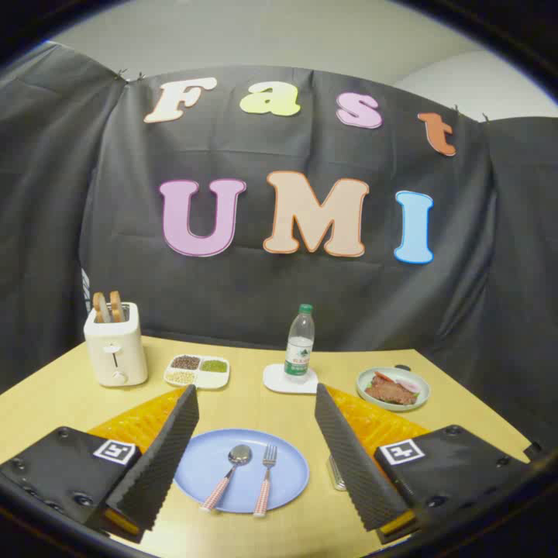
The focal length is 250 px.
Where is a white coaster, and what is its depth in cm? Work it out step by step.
Pixel: (286, 384)
Edges: (262, 377), (317, 379)
Apparent size = √((317 - 262)² + (379 - 377)²) = 55 px
Actual size ≈ 14.0 cm
Distance from the camera = focal length · actual size / apparent size = 250 · 14.0 / 55 = 63.6 cm
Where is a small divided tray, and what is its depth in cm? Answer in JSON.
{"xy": [183, 373], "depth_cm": 57.2}
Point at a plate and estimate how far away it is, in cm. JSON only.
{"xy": [203, 466], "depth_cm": 29.5}
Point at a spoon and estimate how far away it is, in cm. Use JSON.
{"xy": [241, 452], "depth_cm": 33.4}
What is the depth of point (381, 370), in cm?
62.6
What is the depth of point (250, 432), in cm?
36.7
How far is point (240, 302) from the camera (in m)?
0.85
